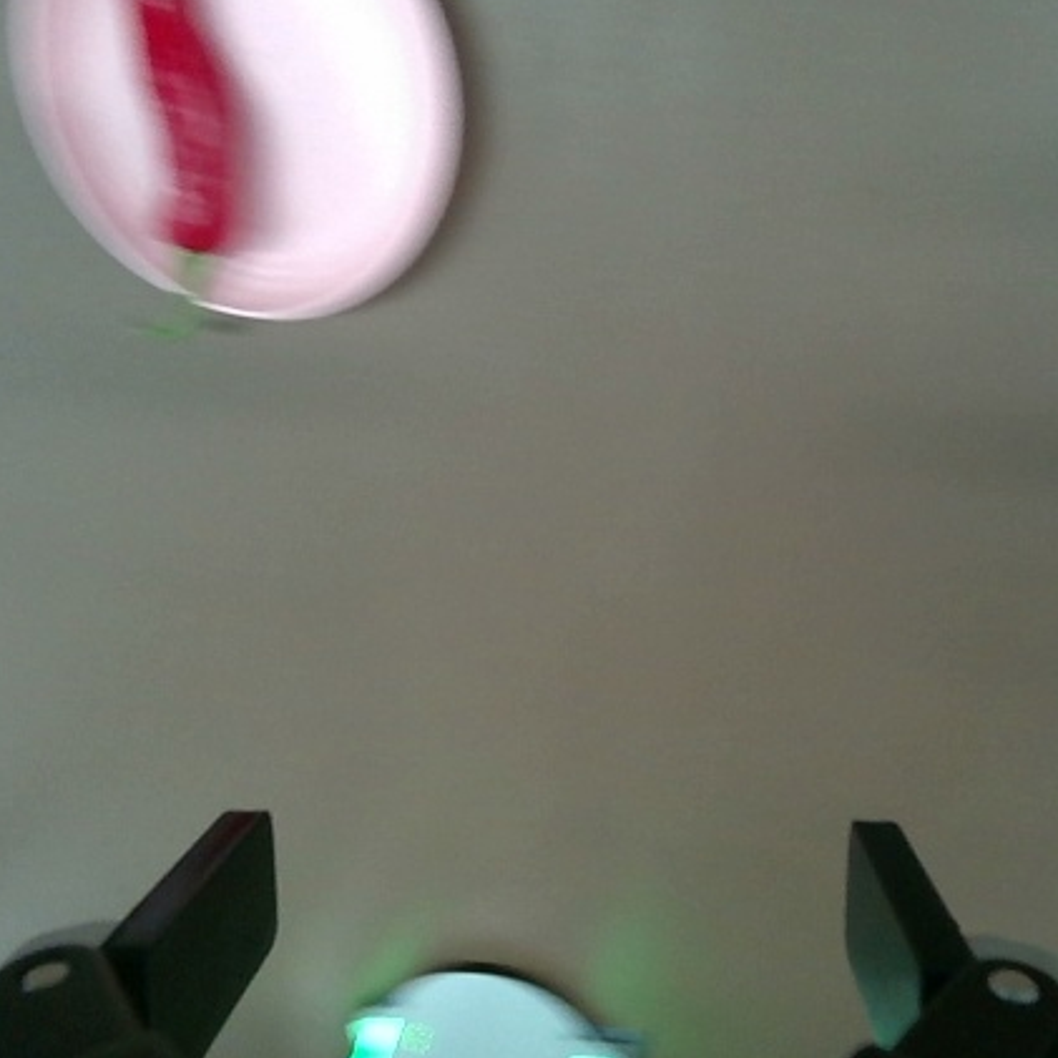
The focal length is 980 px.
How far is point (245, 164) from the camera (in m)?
0.454
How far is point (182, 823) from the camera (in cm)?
65.4
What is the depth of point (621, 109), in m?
0.425
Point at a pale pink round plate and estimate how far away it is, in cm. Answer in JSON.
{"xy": [322, 13], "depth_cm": 42.1}
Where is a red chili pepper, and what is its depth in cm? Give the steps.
Pixel: (189, 76)
Edge pixels: (157, 99), (232, 88)
Apparent span = √((232 − 157)² + (99 − 88)²) = 76 px
Real span ≈ 3.1 cm
Depth = focal length × real span / apparent span = 980 × 3.1 / 76 = 40.0 cm
